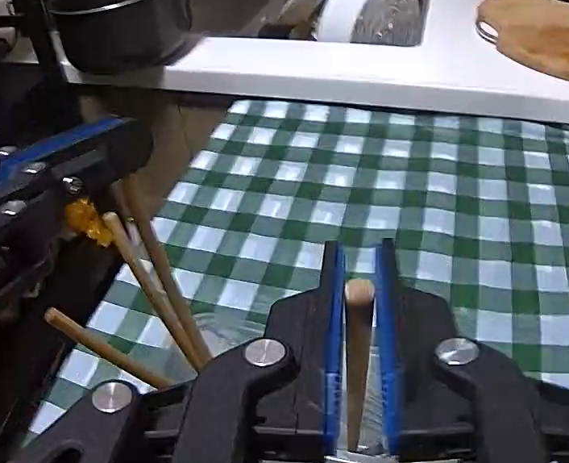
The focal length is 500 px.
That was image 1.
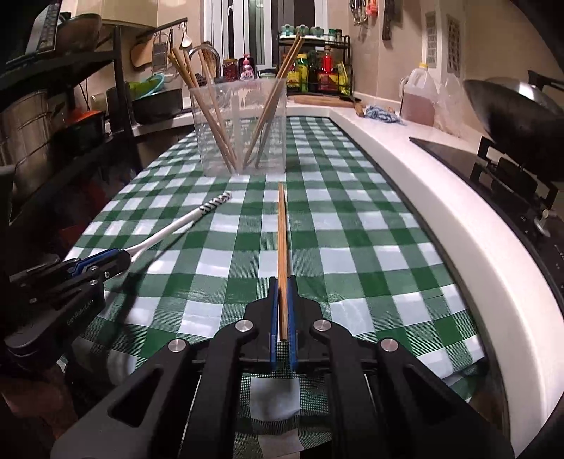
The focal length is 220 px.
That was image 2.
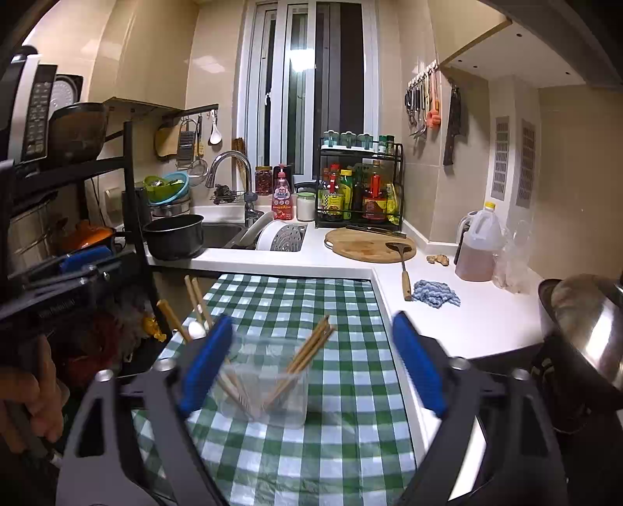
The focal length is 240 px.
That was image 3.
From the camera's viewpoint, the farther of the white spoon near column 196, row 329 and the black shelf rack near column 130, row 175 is the black shelf rack.
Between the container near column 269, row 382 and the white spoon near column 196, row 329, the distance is 4.3 inches.
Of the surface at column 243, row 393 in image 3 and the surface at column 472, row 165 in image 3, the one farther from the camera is the surface at column 472, row 165 in image 3.
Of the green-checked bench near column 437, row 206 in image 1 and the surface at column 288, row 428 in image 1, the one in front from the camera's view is the surface at column 288, row 428 in image 1.
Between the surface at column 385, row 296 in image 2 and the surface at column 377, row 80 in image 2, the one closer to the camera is the surface at column 385, row 296 in image 2.
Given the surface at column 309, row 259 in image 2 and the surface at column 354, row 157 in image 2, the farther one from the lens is the surface at column 354, row 157 in image 2.
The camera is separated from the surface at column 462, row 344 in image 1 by 3.2 inches.
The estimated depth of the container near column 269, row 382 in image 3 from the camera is 9.9 inches.
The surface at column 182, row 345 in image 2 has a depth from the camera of 2.5 inches.
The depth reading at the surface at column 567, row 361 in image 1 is 14.1 inches.
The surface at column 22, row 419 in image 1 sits 30.0 inches from the camera.
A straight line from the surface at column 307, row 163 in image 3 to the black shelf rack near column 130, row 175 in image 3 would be 35.2 inches long.
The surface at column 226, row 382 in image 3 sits 10.2 inches from the camera.
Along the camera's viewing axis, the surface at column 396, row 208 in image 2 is 10.3 inches out.
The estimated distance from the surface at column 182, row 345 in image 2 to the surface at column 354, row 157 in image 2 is 17.0 inches.
